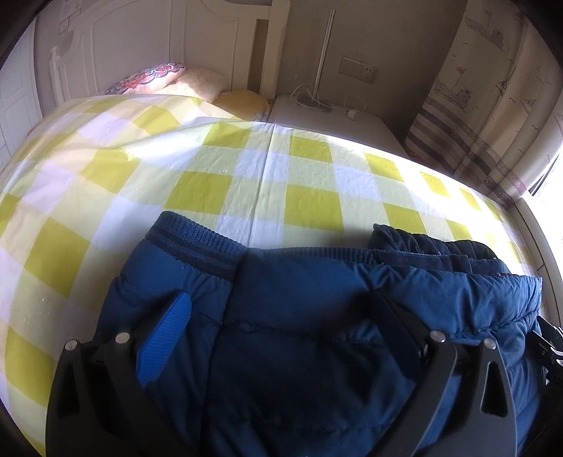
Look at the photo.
**Question:** Which is nearer in depth, the blue padded jacket at [317, 316] or the yellow checked bed sheet at [211, 169]?
**Answer:** Going with the blue padded jacket.

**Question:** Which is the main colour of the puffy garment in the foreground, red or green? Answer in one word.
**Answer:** Blue

**Question:** What's the range from the camera to the surface at [190, 270] (m)?
**Answer:** Somewhere near 0.117 m.

**Question:** whats closer to the camera the surface at [167, 336] or the surface at [119, 117]
**Answer:** The surface at [167, 336] sits closer.

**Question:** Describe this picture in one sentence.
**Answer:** A dark blue padded garment lies on a bed with a yellow, white and pale checked sheet, with black gripper fingers in the foreground and a white headboard, pillows and a patterned curtain behind.

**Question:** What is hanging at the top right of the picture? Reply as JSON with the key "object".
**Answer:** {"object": "curtain"}

